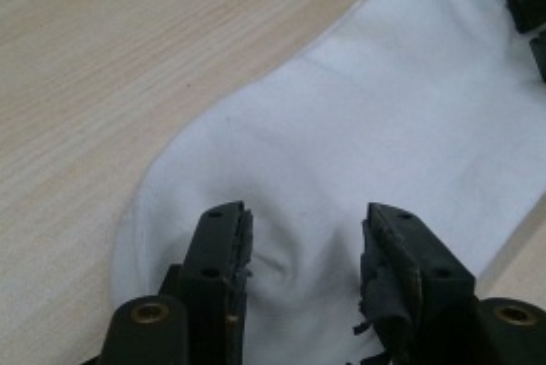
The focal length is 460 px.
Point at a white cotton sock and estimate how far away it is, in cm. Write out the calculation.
Position in the image: (407, 119)
Opposite edges: (300, 53), (475, 273)
Size in the image = √((475 - 300)² + (273 - 53)²) = 281 px
Actual size ≈ 8.4 cm
Distance from the camera = focal length × actual size / size in the image = 460 × 8.4 / 281 = 13.8 cm
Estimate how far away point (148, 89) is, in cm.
13.8
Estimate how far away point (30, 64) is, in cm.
13.7
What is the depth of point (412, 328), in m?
0.072
